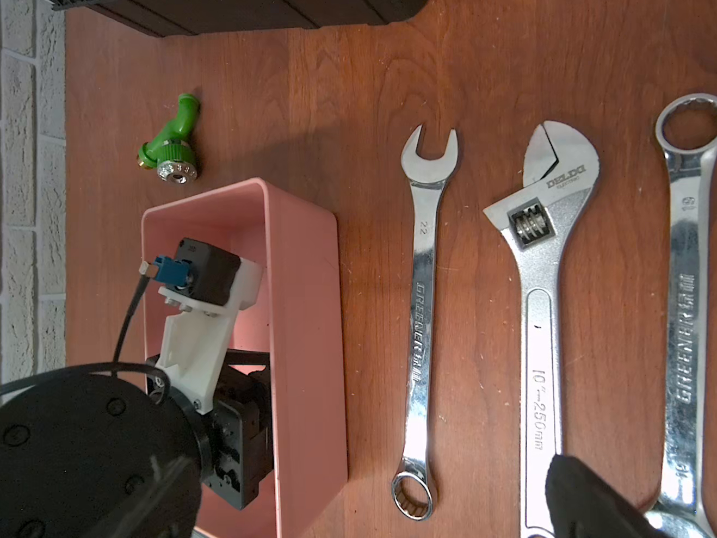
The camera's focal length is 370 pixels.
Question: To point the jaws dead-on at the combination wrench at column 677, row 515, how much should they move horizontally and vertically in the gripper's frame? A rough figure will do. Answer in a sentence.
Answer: Relative to where the gripper currently aims, the combination wrench at column 677, row 515 lies 148 mm to the right and 94 mm down.

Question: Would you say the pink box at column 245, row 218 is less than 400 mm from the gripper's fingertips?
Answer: Yep

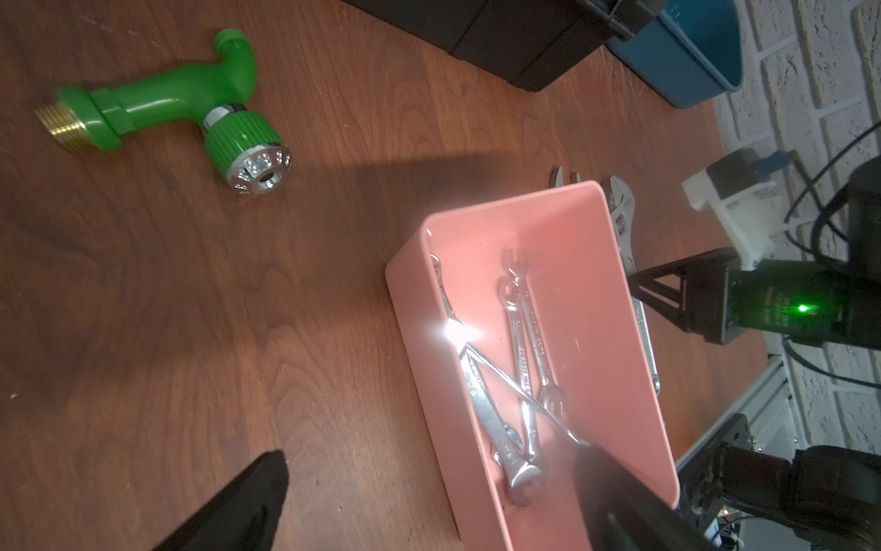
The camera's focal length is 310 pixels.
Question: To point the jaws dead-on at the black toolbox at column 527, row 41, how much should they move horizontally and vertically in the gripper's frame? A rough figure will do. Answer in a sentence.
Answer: Relative to where the gripper currently aims, the black toolbox at column 527, row 41 lies 77 mm to the right and 137 mm up.

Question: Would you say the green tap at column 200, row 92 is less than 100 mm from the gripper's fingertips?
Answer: Nope

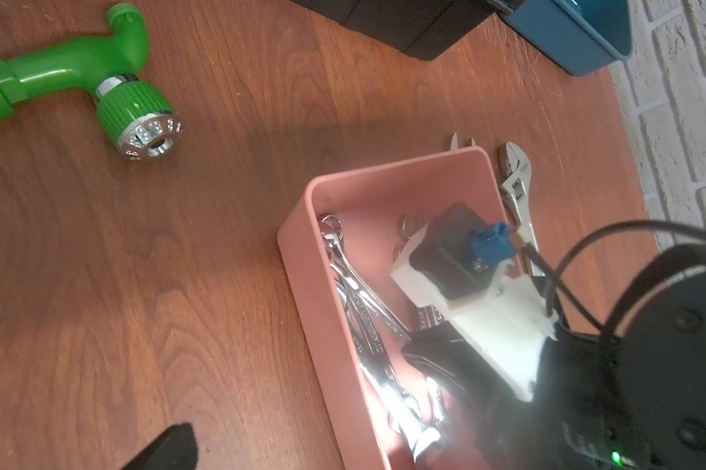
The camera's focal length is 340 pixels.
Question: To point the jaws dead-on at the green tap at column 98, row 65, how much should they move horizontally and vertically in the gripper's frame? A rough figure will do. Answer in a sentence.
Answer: Relative to where the gripper currently aims, the green tap at column 98, row 65 lies 144 mm to the left and 83 mm up.

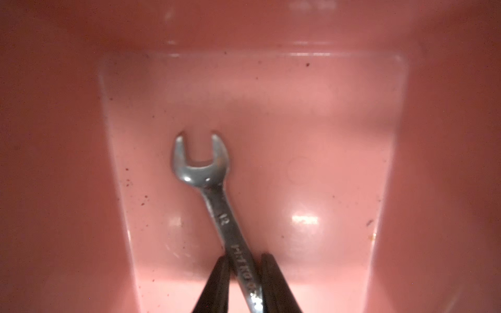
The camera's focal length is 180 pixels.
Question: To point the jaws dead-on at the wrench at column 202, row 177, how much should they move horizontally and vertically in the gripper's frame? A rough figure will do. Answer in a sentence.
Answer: Relative to where the gripper currently aims, the wrench at column 202, row 177 lies 21 mm to the left and 44 mm up.

